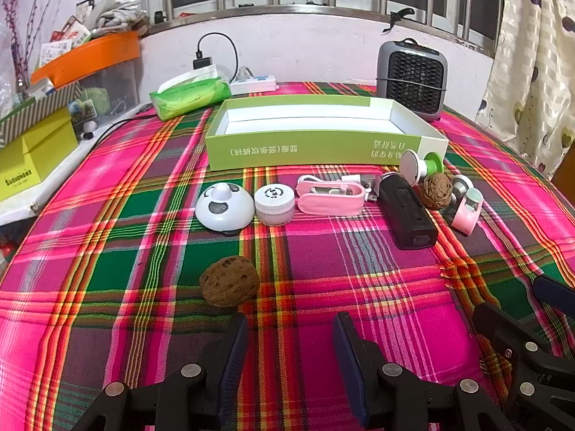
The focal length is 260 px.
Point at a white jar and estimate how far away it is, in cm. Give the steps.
Location: (274, 205)
Edge pixels: (255, 207), (295, 202)
Size in pixels = sqrt((295 - 255)**2 + (207 - 202)**2) = 40 px
True size ~ 2.6 cm
Distance = focal length * true size / size in pixels = 260 * 2.6 / 40 = 16.9 cm
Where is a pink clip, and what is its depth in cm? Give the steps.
Location: (331, 197)
Edge pixels: (298, 195), (364, 201)
Size in pixels = sqrt((364 - 298)**2 + (201 - 195)**2) = 66 px
True size ~ 4.6 cm
Distance = focal length * true size / size in pixels = 260 * 4.6 / 66 = 18.1 cm
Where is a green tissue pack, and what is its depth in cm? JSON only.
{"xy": [190, 96], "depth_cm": 37.6}
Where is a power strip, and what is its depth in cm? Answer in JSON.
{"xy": [255, 85], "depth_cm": 46.1}
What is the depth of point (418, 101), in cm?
33.6
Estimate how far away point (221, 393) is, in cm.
6.9
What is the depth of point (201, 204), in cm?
16.6
